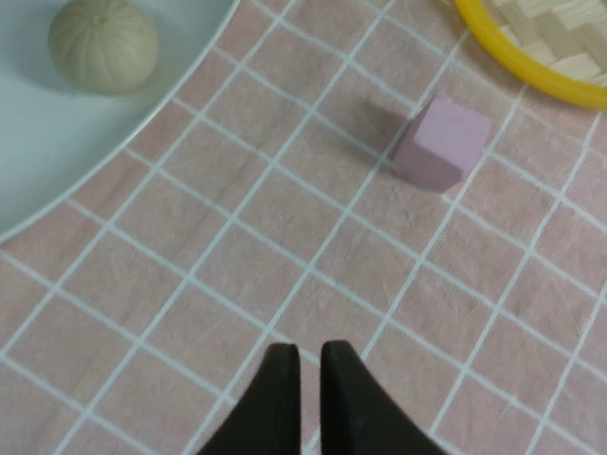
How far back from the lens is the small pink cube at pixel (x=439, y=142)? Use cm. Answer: 30.1 cm or so.
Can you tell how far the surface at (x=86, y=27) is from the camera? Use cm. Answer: It's 27.6 cm away.
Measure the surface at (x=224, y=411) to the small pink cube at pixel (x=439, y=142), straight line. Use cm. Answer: That's roughly 17.4 cm.
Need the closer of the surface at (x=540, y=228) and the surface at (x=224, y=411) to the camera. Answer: Closer: the surface at (x=224, y=411)
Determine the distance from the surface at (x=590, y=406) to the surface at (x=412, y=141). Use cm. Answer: Approximately 17.0 cm.
